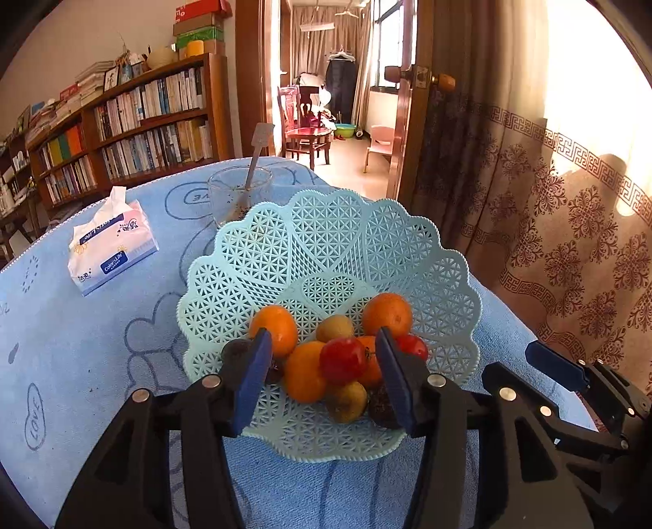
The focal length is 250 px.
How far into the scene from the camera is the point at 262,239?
22.7 centimetres

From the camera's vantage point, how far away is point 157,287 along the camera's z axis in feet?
0.734

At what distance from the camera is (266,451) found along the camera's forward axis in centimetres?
13.2

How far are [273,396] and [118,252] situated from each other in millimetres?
244

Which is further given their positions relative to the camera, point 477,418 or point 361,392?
point 361,392

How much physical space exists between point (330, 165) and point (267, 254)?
9.047 ft

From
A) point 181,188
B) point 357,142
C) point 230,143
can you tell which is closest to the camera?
point 181,188

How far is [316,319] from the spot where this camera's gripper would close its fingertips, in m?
0.077

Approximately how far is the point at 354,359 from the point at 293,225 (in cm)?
14.6

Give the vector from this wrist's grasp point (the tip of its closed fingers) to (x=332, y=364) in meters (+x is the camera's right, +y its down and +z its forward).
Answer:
(0.006, 0.020, 0.004)

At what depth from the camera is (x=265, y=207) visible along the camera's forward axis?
0.727 feet

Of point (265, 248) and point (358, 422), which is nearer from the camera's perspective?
point (358, 422)

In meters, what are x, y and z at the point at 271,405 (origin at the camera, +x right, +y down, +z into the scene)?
(-0.034, 0.089, 0.143)

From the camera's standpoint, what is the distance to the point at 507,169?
0.548 m

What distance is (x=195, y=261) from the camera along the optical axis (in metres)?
0.179

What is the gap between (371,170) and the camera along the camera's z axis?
2.629 m

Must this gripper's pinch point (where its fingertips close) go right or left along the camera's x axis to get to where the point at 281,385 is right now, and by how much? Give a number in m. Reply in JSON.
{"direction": "left", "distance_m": 0.029}

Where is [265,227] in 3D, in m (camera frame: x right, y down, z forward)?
(-0.054, -0.038, 0.227)

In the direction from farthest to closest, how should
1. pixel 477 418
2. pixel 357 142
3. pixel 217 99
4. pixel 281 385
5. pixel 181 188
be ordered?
1. pixel 357 142
2. pixel 217 99
3. pixel 181 188
4. pixel 281 385
5. pixel 477 418

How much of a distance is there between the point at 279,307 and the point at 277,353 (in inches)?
1.37

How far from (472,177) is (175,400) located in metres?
0.949

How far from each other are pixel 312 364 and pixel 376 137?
2932mm

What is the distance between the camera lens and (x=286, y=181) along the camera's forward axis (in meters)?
0.376

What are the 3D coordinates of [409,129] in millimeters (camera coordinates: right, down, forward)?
(210, -339, 517)

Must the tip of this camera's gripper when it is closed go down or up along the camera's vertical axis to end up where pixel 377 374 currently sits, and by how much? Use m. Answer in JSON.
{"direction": "down", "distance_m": 0.032}

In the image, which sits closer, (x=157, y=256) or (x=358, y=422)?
(x=358, y=422)

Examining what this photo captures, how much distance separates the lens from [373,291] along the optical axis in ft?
0.735
